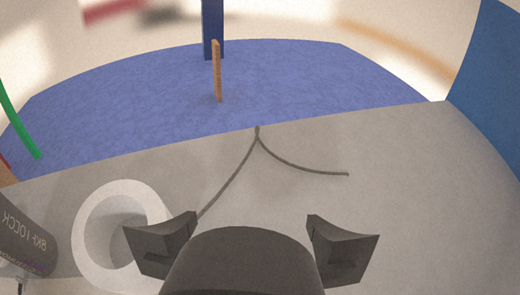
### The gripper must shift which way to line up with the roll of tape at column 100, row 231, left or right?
Left

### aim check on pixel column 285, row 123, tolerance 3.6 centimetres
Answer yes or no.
No

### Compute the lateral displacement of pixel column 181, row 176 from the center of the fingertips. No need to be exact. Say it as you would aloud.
Left by ten centimetres

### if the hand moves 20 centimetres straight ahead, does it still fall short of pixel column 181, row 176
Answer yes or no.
No

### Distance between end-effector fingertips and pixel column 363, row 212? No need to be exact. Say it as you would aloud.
Sixteen centimetres

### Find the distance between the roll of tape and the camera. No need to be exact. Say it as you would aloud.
Fourteen centimetres

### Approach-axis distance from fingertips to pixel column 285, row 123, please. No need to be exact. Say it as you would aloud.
Twenty centimetres

